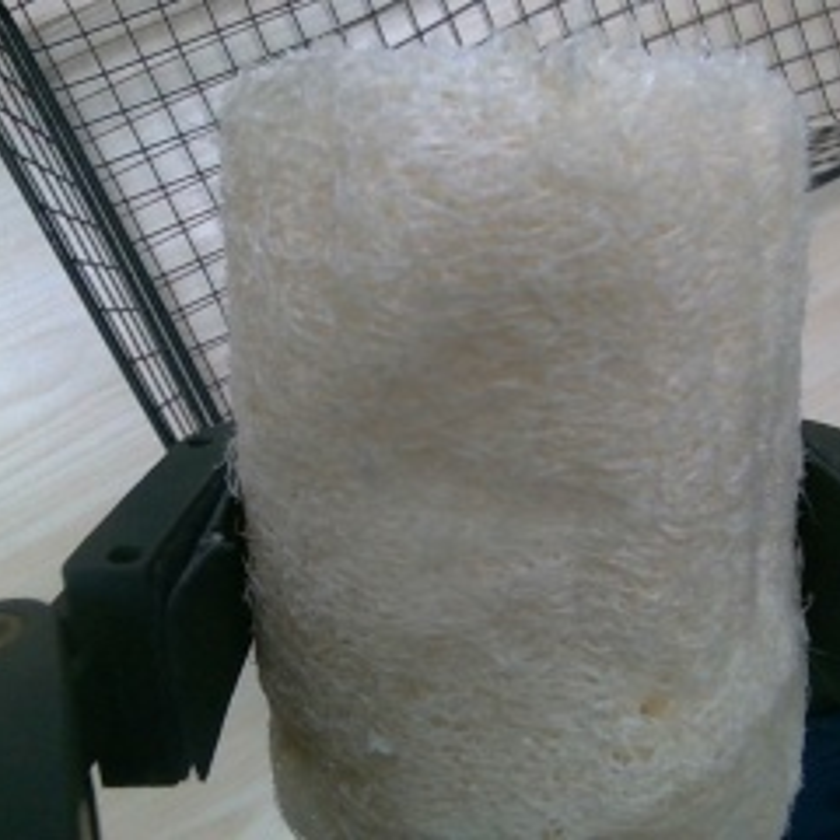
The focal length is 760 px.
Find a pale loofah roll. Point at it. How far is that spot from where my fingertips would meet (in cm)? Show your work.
Where the fingertips would meet: pixel (509, 470), depth ≈ 11.4 cm
Pale loofah roll: pixel (519, 215), depth ≈ 6.0 cm
Ahead = object depth - fingertip depth = 6.0 - 11.4 = -5.4 cm
Right of the fingertips ≈ -0.4 cm
Down from the fingertips ≈ -2.4 cm
Distance = √(ahead² + right² + down²) = √((-5.4)² + (-0.4)² + (-2.4)²) = 5.9 cm
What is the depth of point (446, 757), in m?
0.073
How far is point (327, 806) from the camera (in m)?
0.080
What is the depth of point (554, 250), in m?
0.061
